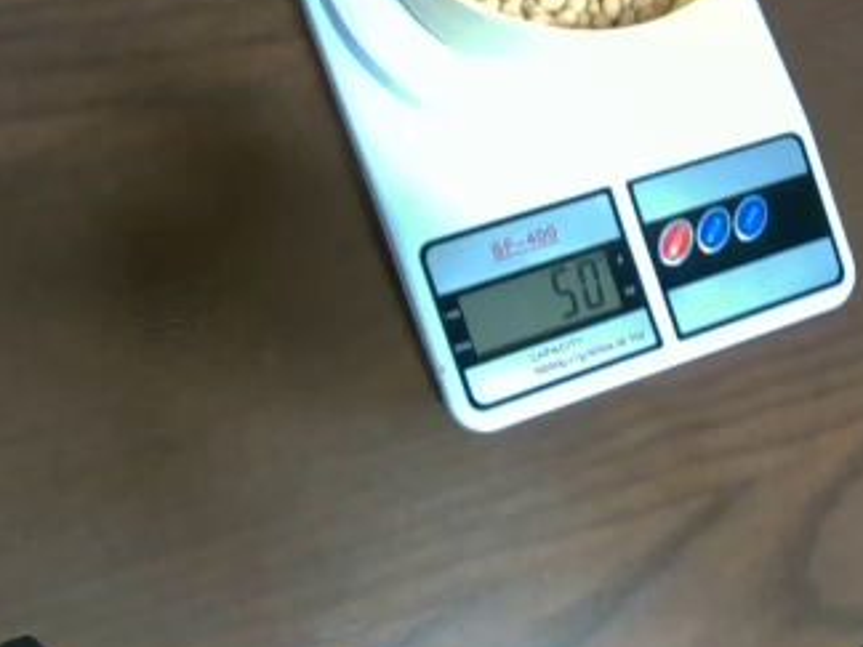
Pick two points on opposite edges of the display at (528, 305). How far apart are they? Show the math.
True size ≈ 5.1 cm
Opposite edges: (466, 326), (613, 277)
Apparent size = √((613 − 466)² + (326 − 277)²) = 155 px
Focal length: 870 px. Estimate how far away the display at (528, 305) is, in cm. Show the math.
Depth = focal length × true size ÷ apparent size = 870 × 5.1 ÷ 155 = 28.6 cm
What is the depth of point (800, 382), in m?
0.31
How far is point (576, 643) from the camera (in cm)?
28.0
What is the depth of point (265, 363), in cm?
27.8
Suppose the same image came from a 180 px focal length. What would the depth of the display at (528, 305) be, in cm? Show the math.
Depth = focal length × true size ÷ apparent size = 180 × 5.1 ÷ 155 = 5.9 cm
